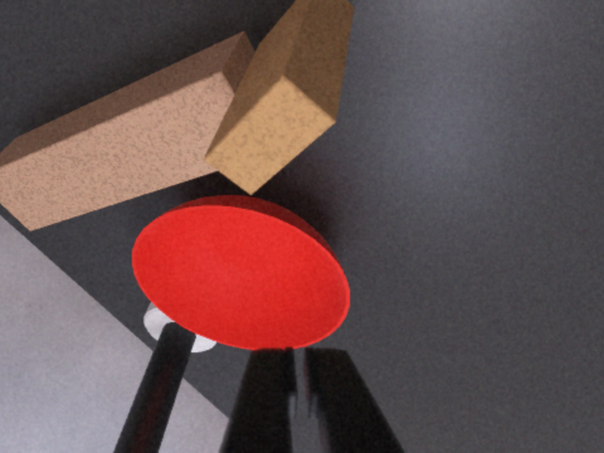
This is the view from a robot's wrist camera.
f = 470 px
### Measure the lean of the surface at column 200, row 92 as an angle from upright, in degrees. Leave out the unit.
90

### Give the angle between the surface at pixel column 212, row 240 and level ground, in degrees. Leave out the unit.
6

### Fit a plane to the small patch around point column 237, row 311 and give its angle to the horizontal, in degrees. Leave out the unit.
53

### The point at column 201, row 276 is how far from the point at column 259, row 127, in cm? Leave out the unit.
29.2

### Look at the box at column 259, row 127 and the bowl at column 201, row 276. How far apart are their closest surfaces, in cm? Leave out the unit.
7.9

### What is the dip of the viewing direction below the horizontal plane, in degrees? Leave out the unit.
46

